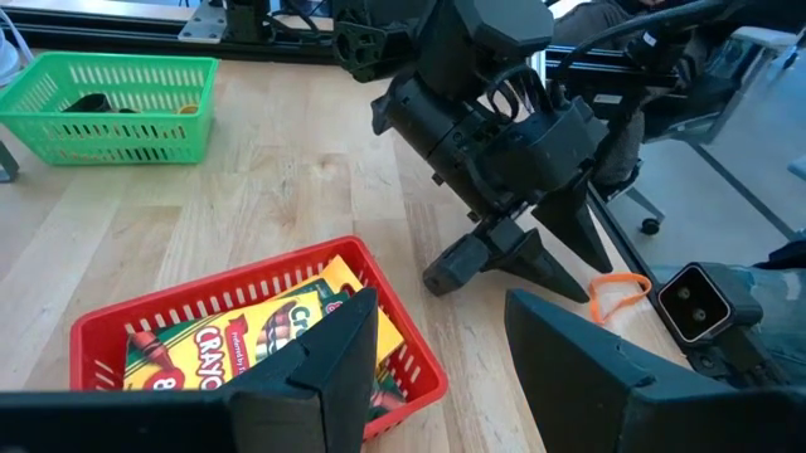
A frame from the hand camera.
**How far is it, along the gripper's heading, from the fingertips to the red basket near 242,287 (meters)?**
Around 0.111 meters to go.

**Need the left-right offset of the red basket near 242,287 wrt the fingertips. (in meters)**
0.104 meters to the left or so.

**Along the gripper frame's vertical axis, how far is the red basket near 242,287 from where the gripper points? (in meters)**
The gripper should go 0.055 meters down.

